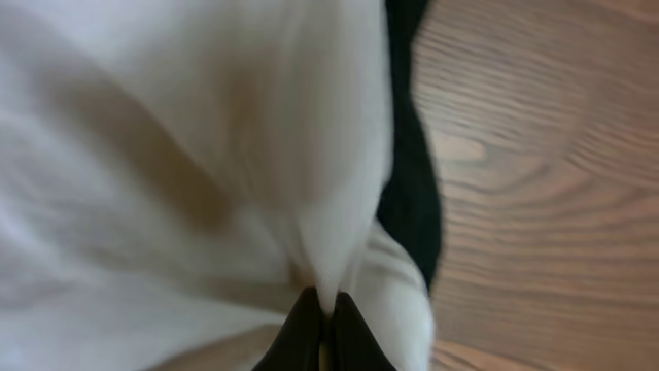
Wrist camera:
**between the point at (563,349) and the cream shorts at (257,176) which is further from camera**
the point at (563,349)

